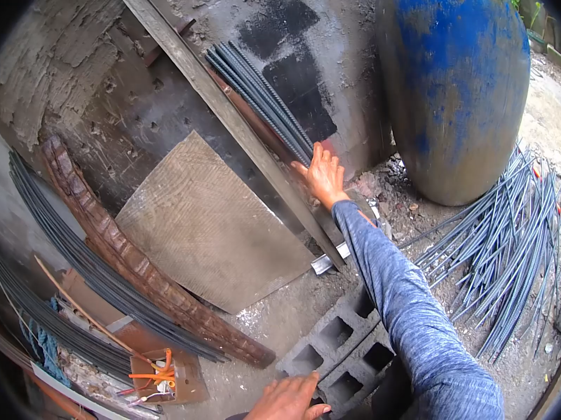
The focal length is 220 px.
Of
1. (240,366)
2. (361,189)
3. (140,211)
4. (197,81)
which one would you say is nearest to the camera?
(197,81)

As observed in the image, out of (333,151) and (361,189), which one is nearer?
(333,151)

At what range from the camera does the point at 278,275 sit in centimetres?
72.9

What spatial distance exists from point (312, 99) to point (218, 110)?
331mm

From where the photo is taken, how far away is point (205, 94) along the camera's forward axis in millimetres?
324

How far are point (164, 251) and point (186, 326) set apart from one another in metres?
0.24

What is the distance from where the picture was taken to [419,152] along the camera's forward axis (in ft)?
1.71

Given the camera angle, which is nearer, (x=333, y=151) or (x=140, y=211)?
(x=140, y=211)

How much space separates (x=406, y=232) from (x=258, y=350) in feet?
2.17

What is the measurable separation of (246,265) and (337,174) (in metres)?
0.41

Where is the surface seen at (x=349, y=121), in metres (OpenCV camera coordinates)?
(0.238, -0.306, 0.674)

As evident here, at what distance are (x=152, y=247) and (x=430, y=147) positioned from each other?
0.85 m

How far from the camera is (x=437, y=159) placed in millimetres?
476

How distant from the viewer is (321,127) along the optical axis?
655 mm

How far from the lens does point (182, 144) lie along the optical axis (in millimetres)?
457

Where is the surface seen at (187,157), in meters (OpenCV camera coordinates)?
(-0.226, -0.128, 0.476)

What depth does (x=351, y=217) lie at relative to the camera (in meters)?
0.40

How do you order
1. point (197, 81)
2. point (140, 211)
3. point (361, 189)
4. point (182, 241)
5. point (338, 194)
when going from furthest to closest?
point (361, 189) > point (182, 241) > point (140, 211) > point (338, 194) > point (197, 81)

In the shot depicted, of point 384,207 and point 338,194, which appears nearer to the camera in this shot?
point 338,194

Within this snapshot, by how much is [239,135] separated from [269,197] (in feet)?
1.13

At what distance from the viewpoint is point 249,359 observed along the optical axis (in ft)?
1.86

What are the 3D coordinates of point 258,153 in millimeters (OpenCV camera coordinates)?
(-45, -113, 424)

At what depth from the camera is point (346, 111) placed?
63.7 cm
